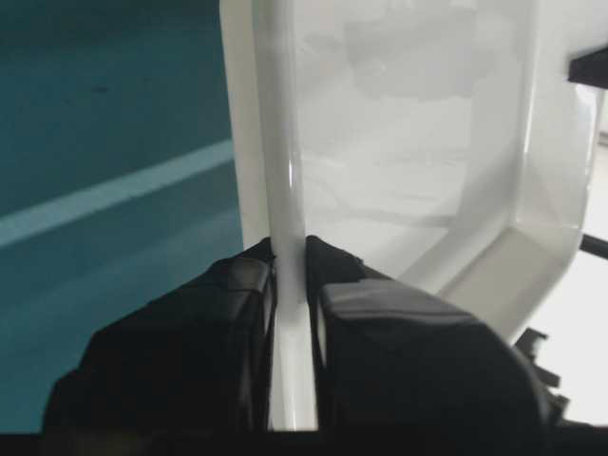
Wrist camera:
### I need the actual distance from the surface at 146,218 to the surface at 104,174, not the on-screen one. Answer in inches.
approximately 1.4 in

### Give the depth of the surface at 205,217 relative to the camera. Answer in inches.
approximately 13.2 in

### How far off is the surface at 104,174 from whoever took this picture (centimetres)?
approximately 27.4 cm

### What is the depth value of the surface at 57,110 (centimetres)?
approximately 24.6 cm

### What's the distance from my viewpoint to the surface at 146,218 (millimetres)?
approximately 302 mm

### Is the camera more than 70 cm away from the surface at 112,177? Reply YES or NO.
NO

